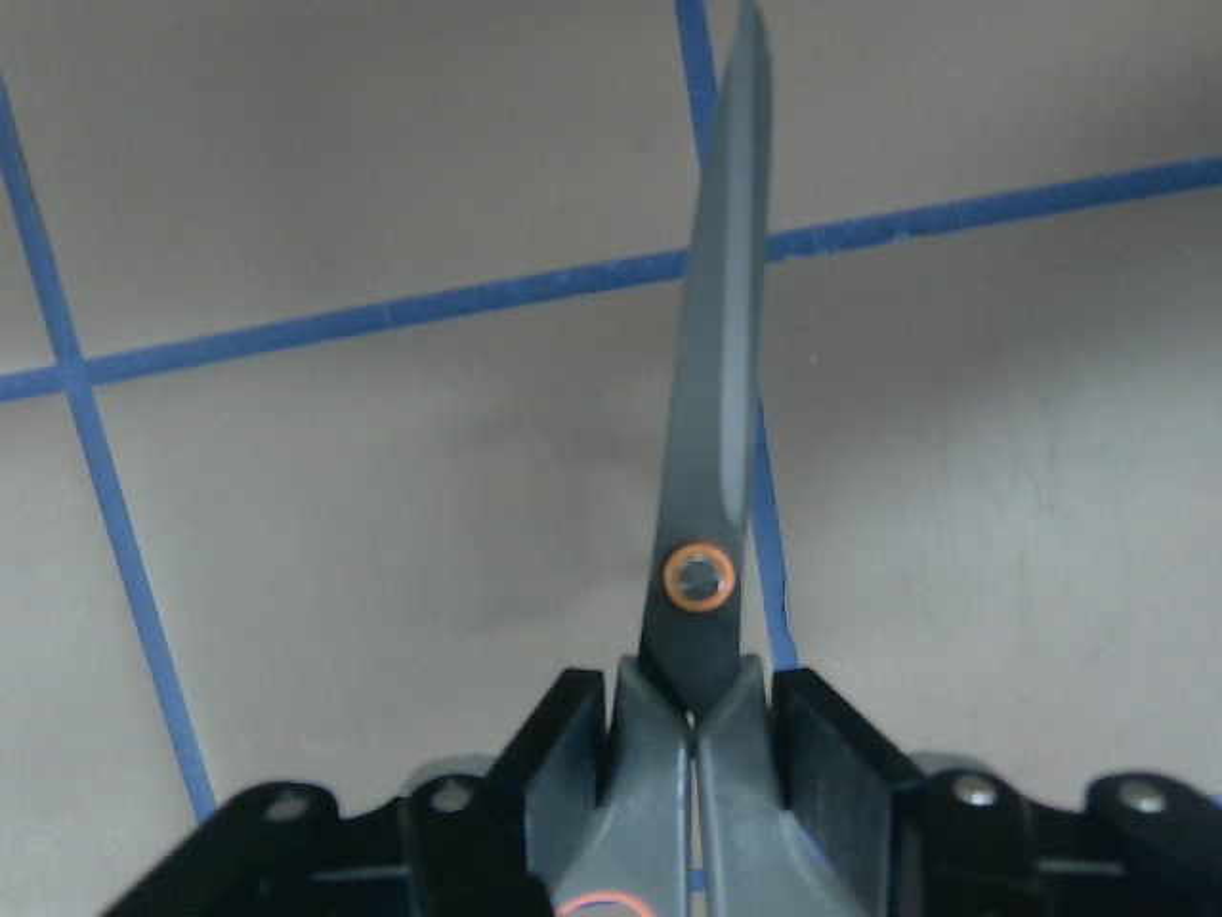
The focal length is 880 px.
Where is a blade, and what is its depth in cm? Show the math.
Location: (690, 648)
Endpoints: (679, 353), (755, 359)
Size in pixels = sqrt((755 - 679)^2 + (359 - 353)^2) = 76 px
Physical size: about 1.2 cm
Distance from the camera = focal length * physical size / size in pixels = 880 * 1.2 / 76 = 13.9 cm
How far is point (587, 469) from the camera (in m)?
0.325
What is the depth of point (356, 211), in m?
0.311
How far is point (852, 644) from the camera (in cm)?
33.4
